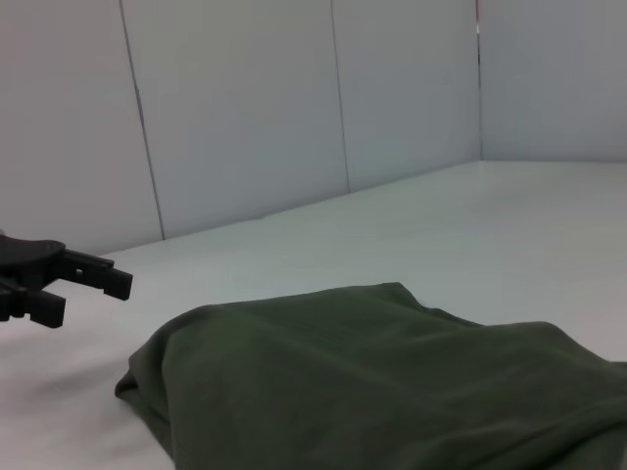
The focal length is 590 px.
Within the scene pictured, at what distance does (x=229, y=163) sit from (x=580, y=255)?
23.00 inches

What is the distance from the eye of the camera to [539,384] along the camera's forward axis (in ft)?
1.186

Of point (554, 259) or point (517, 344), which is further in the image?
point (554, 259)

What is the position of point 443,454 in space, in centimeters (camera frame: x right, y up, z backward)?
(6.2, -10.9, -30.0)

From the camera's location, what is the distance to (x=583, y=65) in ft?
3.653

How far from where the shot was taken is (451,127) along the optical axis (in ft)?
4.255

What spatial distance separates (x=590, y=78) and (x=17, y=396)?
106.5 cm

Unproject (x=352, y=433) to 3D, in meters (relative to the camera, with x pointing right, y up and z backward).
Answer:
(0.018, -0.108, -0.329)

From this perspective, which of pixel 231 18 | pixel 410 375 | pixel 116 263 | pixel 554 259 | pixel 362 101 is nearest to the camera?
pixel 410 375

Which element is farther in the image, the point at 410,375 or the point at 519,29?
the point at 519,29

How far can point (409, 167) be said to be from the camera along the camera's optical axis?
1.244 m

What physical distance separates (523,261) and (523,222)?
0.168 m

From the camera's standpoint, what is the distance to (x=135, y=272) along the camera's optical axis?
75.1 centimetres

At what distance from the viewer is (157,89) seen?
2.969ft

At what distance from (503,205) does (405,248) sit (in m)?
0.245

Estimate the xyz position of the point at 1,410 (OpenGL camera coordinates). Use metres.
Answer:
(-0.227, -0.124, -0.427)

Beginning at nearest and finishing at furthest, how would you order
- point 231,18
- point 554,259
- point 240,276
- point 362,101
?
point 554,259 < point 240,276 < point 231,18 < point 362,101

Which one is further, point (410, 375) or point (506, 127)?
point (506, 127)

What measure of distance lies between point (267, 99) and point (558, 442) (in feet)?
2.691

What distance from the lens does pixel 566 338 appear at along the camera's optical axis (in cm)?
42.1

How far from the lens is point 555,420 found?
32.5 centimetres

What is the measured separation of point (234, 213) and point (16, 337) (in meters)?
0.481

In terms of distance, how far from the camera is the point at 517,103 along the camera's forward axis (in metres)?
1.248
